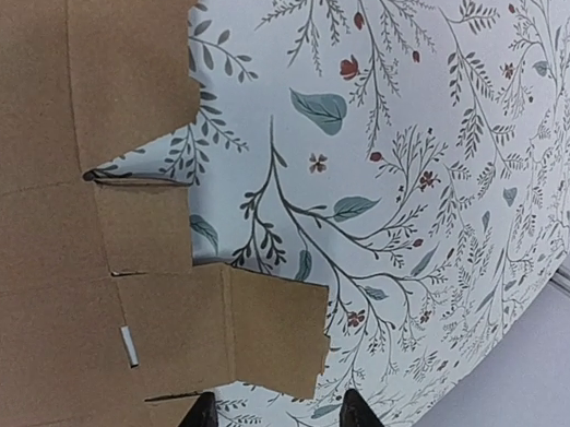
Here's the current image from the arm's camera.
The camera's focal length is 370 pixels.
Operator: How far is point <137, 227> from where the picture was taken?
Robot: 14.9 cm
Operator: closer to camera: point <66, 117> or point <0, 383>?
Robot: point <66, 117>
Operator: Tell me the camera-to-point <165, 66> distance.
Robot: 13.0 cm
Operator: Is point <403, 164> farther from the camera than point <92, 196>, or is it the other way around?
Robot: point <403, 164>
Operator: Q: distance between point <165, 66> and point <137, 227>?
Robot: 6.8 cm
